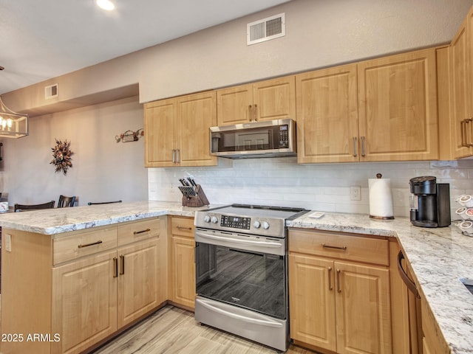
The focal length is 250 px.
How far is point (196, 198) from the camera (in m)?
2.635
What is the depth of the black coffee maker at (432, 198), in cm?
160.3
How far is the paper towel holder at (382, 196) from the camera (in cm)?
186.9
